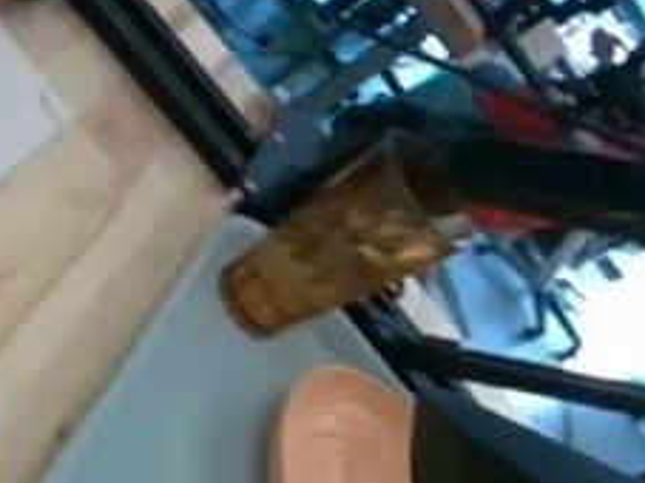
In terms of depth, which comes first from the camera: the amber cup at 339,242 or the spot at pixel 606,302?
the amber cup at 339,242
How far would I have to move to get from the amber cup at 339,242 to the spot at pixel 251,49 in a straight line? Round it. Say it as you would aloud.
two hundred forty-eight centimetres
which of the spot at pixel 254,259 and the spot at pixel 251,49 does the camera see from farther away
the spot at pixel 251,49
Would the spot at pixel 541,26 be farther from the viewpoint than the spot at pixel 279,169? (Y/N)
Y
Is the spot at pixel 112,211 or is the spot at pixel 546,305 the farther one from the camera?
the spot at pixel 546,305
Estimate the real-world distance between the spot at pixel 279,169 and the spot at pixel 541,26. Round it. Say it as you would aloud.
one hundred seventy centimetres
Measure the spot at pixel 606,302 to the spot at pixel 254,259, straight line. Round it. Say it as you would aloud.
three hundred seventy-two centimetres
